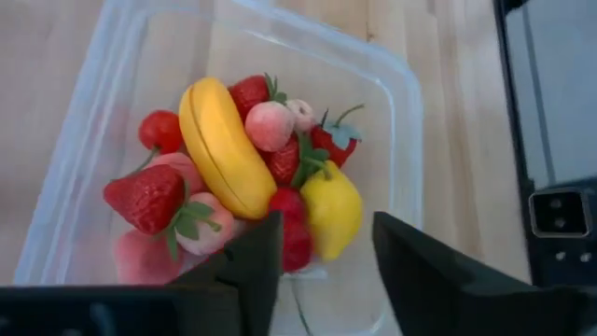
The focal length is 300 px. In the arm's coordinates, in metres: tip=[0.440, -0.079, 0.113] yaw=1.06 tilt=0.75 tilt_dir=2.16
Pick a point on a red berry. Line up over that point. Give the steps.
Red berry: pixel (294, 224)
Going straight down, the gripper lands at: (257, 243)
Error right in the picture ≈ 0.006 m
Error up in the picture ≈ 0.007 m
Picture right, in the arm's axes = (cos(yaw), sin(yaw)) = (cos(1.06), sin(1.06)) = (0.489, 0.872)
Picture up, in the arm's axes = (-sin(yaw), cos(yaw)) = (-0.872, 0.489)
Move = error right * picture right + error up * picture up = 0.006 * (0.489, 0.872) + 0.007 * (-0.872, 0.489) = (-0.003, 0.009) m
Target = tip + move = (0.440, -0.079) + (-0.003, 0.009) = (0.437, -0.070) m
Distance to move = sqrt((-0.003)^2 + 0.009^2) = 0.009 m
Lined up to begin with (within 0.02 m)? 0.009 < 0.02, so yes
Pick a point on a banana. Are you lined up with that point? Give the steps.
Banana: pixel (222, 144)
Going straight down, the gripper lands at: (257, 243)
Error right in the picture ≈ -0.033 m
Error up in the picture ≈ 0.047 m
Picture right, in the arm's axes = (cos(yaw), sin(yaw)) = (cos(1.06), sin(1.06)) = (0.489, 0.872)
Picture up, in the arm's axes = (-sin(yaw), cos(yaw)) = (-0.872, 0.489)
Move = error right * picture right + error up * picture up = -0.033 * (0.489, 0.872) + 0.047 * (-0.872, 0.489) = (-0.057, -0.006) m
Target = tip + move = (0.440, -0.079) + (-0.057, -0.006) = (0.383, -0.085) m
Distance to move = sqrt((-0.057)^2 + (-0.006)^2) = 0.057 m
Lined up (within 0.02 m)? 0.057 >= 0.02, so no
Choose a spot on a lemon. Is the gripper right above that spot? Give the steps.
Lemon: pixel (333, 207)
Going straight down, the gripper lands at: (257, 243)
Error right in the picture ≈ 0.033 m
Error up in the picture ≈ 0.019 m
Picture right, in the arm's axes = (cos(yaw), sin(yaw)) = (cos(1.06), sin(1.06)) = (0.489, 0.872)
Picture up, in the arm's axes = (-sin(yaw), cos(yaw)) = (-0.872, 0.489)
Move = error right * picture right + error up * picture up = 0.033 * (0.489, 0.872) + 0.019 * (-0.872, 0.489) = (0.000, 0.038) m
Target = tip + move = (0.440, -0.079) + (0.000, 0.038) = (0.440, -0.041) m
Distance to move = sqrt(0.000^2 + 0.038^2) = 0.038 m
Lined up (within 0.02 m)? 0.038 >= 0.02, so no
